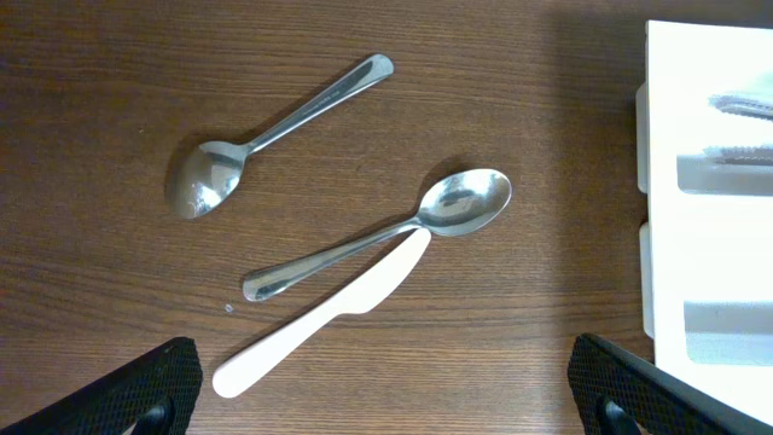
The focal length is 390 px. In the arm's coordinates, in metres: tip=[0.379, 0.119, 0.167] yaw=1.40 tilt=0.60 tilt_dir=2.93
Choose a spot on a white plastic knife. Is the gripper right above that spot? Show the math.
White plastic knife: pixel (326, 317)
Spot straight below the gripper: (378, 303)
Error right in the picture: about -0.036 m
Error up in the picture: about -0.010 m
Picture right, in the arm's axes = (cos(yaw), sin(yaw)) = (cos(1.40), sin(1.40)) = (0.170, 0.985)
Picture up, in the arm's axes = (-sin(yaw), cos(yaw)) = (-0.985, 0.170)
Move = error right * picture right + error up * picture up = -0.036 * (0.170, 0.985) + (-0.010) * (-0.985, 0.170) = (0.004, -0.037) m
Goal = tip + move = (0.379, 0.119) + (0.004, -0.037) = (0.383, 0.082) m
Distance to move = sqrt(0.004^2 + (-0.037)^2) = 0.037 m
Lined up (within 0.02 m)? 0.037 >= 0.02, so no
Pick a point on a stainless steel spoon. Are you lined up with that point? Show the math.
Stainless steel spoon: pixel (285, 125)
Spot straight below the gripper: (378, 303)
Error right in the picture: about -0.069 m
Error up in the picture: about 0.124 m
Picture right, in the arm's axes = (cos(yaw), sin(yaw)) = (cos(1.40), sin(1.40)) = (0.170, 0.985)
Picture up, in the arm's axes = (-sin(yaw), cos(yaw)) = (-0.985, 0.170)
Move = error right * picture right + error up * picture up = -0.069 * (0.170, 0.985) + 0.124 * (-0.985, 0.170) = (-0.134, -0.047) m
Goal = tip + move = (0.379, 0.119) + (-0.134, -0.047) = (0.245, 0.072) m
Distance to move = sqrt((-0.134)^2 + (-0.047)^2) = 0.142 m
Lined up (within 0.02 m)? 0.142 >= 0.02, so no
